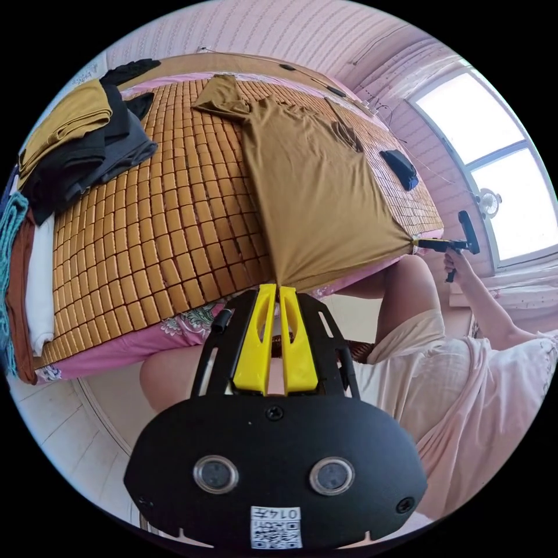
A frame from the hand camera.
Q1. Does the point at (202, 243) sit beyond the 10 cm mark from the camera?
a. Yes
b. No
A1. a. Yes

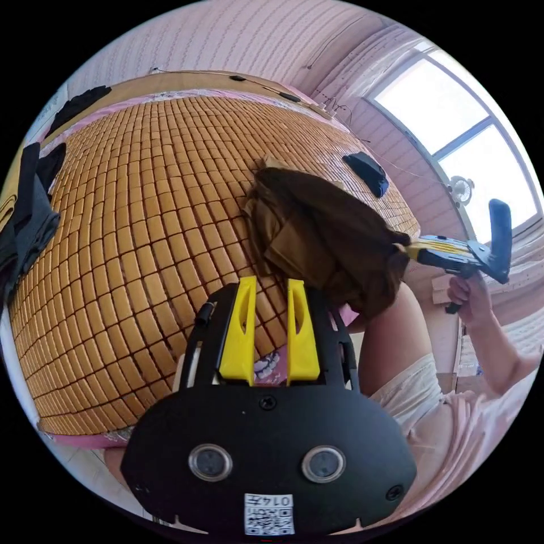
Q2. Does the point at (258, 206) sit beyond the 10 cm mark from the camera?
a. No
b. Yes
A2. b. Yes

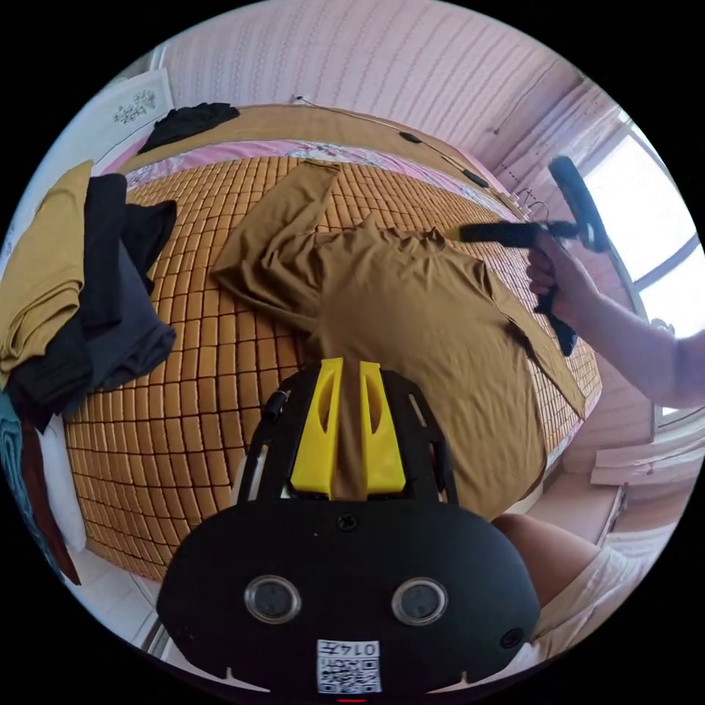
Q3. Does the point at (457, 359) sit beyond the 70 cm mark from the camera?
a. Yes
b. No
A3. b. No

